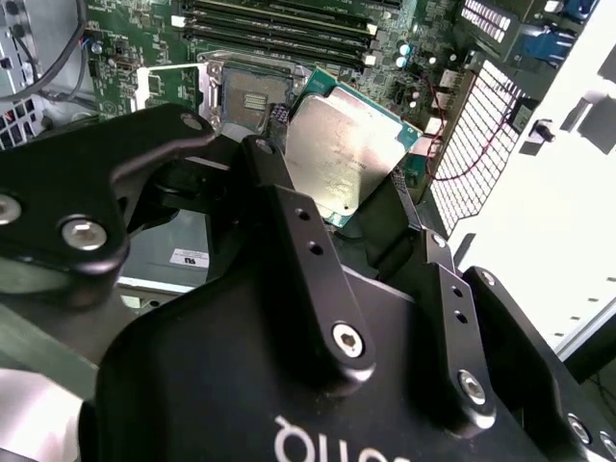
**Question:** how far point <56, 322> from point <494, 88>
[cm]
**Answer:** 27.5 centimeters

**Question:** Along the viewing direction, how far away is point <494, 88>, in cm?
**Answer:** 25.1 centimeters

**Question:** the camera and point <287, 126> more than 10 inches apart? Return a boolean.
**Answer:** False

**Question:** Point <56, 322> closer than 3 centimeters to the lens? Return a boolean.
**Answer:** False

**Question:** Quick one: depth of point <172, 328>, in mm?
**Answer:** 62 millimeters

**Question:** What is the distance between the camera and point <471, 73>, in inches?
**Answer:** 11.3 inches

